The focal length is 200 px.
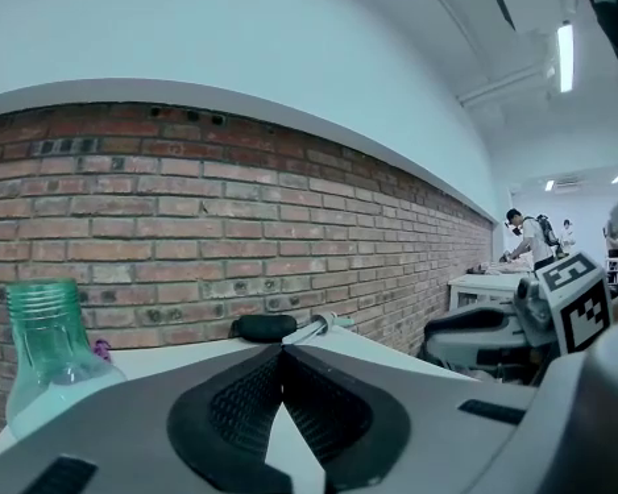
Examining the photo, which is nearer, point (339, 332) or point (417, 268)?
point (339, 332)

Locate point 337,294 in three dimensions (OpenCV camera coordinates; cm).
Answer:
(11.4, 18.3, 76.4)

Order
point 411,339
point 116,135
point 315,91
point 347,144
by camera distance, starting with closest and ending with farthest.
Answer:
point 116,135 → point 315,91 → point 347,144 → point 411,339

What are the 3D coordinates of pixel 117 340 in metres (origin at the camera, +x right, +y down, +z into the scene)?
(-0.484, 0.245, 0.347)

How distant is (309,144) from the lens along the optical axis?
711 millimetres

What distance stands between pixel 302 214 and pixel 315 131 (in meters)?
0.296

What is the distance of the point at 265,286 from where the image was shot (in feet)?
1.952

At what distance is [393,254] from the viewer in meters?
0.985

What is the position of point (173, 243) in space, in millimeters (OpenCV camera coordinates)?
(-352, -11, 449)

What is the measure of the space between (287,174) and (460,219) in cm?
184.3

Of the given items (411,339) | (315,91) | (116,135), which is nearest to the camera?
(116,135)

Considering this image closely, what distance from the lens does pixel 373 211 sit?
2.965 ft

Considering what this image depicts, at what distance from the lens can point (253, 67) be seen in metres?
0.442

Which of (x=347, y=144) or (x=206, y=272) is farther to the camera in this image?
(x=347, y=144)

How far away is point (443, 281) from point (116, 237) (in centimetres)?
184.6

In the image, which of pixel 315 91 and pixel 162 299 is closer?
pixel 162 299

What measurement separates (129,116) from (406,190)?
50.40 inches

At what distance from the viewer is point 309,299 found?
0.685 meters

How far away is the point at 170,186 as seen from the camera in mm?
447

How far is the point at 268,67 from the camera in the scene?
468 millimetres

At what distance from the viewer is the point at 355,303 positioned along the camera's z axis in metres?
0.817

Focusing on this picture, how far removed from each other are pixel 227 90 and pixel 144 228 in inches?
16.38

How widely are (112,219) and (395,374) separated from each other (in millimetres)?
611
